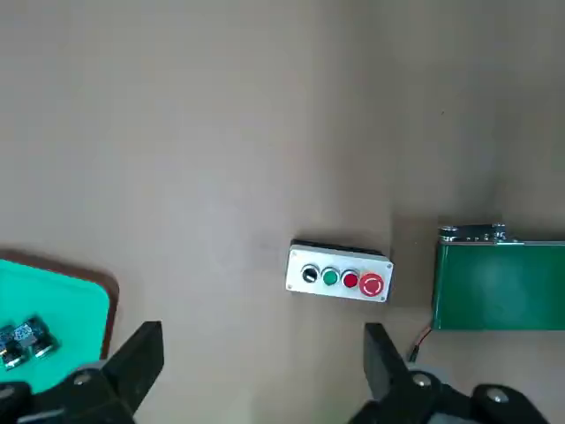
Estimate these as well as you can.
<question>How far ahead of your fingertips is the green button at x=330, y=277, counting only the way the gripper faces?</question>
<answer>Approx. 39.0cm</answer>
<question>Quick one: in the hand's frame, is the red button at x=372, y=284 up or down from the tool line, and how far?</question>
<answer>10.7cm down</answer>
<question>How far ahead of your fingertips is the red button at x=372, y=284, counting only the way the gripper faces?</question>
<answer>Approx. 38.4cm</answer>
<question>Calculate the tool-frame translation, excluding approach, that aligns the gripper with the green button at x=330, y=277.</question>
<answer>7.7cm to the right, 9.8cm down</answer>
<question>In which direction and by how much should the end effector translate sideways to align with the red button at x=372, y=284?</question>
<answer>14.3cm to the right</answer>
